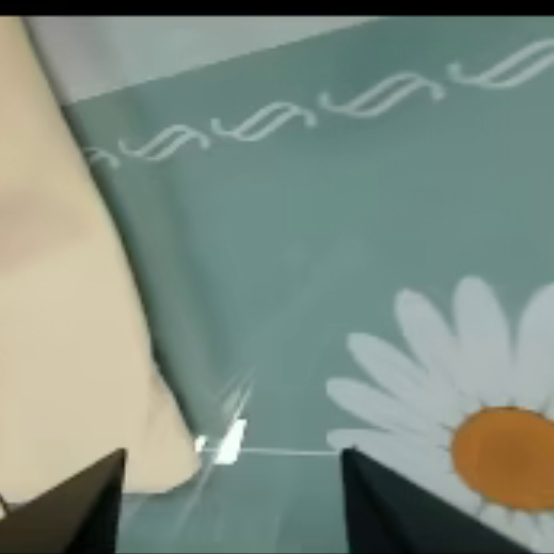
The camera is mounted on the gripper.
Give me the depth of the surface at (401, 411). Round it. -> Around 9 in.
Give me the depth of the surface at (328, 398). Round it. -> Around 9 in.
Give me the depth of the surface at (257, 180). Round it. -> Around 9 in.
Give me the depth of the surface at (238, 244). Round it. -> Around 9 in.
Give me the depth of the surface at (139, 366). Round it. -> Around 10 in.
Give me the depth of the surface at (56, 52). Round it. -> Around 9 in.
